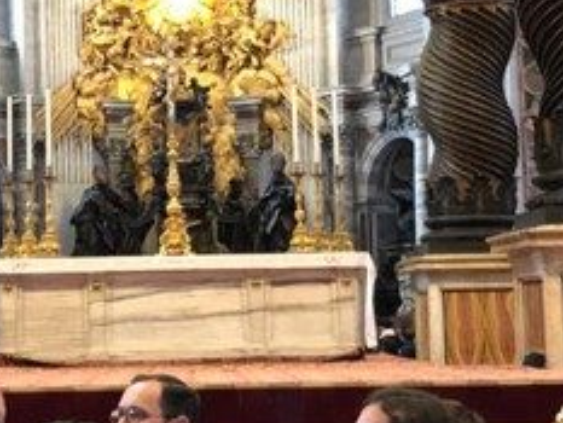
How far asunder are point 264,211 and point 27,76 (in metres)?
5.94

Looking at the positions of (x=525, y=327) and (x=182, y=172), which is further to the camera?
(x=182, y=172)

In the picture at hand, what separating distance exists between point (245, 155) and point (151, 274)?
56.8 ft

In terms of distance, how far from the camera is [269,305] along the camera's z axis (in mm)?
9974

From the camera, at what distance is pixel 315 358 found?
32.3ft

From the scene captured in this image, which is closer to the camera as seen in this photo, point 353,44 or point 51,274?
point 51,274

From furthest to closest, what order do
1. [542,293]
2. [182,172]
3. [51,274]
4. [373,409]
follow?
[182,172]
[51,274]
[542,293]
[373,409]

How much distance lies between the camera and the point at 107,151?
27599mm

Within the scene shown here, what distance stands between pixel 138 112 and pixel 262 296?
15301 millimetres

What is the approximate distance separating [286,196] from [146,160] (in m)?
2.32

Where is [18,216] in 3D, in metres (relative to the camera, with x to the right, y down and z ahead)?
(-4.12, 0.07, 23.87)

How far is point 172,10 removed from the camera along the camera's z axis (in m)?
28.6

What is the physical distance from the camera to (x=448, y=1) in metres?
11.2

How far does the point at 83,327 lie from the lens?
32.1ft

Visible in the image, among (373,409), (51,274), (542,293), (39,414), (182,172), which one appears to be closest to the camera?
(373,409)

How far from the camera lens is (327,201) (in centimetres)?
2441

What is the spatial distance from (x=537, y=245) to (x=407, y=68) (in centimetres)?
2035

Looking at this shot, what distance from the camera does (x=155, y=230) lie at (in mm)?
24657

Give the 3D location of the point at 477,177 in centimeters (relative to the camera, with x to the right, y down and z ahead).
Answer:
(137, -24, 1107)

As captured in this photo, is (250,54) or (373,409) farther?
(250,54)

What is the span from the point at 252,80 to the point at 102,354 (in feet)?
58.8

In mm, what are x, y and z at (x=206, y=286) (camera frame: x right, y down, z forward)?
(-482, 481, 9870)

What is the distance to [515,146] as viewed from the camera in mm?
11521
